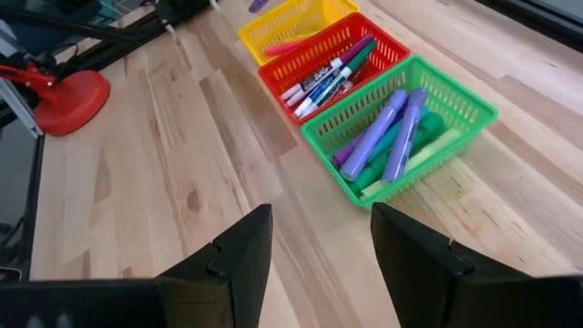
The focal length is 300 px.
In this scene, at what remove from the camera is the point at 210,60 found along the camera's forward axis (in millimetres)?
526

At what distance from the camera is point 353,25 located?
0.39 metres

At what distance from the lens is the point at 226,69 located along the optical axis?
19.62 inches

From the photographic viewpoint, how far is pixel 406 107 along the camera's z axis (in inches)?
12.77

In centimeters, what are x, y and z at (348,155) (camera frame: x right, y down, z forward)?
(5.6, -0.9, 32.2)

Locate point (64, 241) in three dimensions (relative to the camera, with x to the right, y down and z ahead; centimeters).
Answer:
(-32.6, 11.0, 40.8)

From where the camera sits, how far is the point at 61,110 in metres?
0.54

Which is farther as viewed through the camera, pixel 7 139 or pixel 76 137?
pixel 7 139

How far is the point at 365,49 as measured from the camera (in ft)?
1.18

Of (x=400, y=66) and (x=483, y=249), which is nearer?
(x=483, y=249)

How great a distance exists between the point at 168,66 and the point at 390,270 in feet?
1.92

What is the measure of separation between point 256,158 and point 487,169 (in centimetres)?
26.0

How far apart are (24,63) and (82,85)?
8.9cm

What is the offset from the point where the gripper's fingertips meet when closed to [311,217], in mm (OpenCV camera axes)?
(6, 40, 211)

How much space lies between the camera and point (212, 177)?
39.0 cm

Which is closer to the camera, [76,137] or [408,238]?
[408,238]

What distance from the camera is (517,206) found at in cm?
26.6

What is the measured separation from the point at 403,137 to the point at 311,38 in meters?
0.18

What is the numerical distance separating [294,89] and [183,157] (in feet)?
0.61

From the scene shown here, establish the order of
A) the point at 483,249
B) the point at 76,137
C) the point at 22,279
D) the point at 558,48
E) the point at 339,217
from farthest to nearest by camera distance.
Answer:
the point at 76,137, the point at 22,279, the point at 558,48, the point at 339,217, the point at 483,249

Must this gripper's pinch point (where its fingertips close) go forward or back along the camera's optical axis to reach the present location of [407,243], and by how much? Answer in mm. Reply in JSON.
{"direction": "back", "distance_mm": 32}

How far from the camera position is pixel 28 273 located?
395 mm

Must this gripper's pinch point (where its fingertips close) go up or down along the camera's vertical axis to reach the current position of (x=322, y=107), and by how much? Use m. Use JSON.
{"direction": "up", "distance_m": 0.079}

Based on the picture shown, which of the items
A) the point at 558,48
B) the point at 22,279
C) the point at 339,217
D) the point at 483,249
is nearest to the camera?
the point at 483,249

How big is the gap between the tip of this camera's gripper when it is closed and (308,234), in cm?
21.0

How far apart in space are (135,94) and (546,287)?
0.62 meters

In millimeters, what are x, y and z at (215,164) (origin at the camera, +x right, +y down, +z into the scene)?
(-110, 1, 399)
